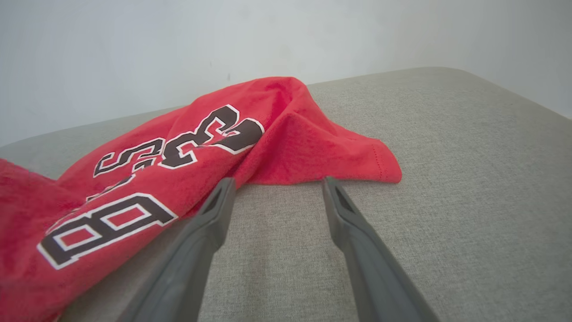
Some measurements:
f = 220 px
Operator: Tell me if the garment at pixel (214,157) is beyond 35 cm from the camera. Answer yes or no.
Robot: No
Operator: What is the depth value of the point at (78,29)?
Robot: 46.2 cm
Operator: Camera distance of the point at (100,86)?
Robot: 54.2 cm
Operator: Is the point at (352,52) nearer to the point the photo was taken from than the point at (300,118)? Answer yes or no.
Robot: No
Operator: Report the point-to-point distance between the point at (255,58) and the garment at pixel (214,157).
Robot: 45.2 cm
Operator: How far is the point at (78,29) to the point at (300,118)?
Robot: 64.6 cm
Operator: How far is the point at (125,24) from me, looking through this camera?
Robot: 46.4 cm
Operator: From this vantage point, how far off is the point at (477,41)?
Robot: 49.9 cm
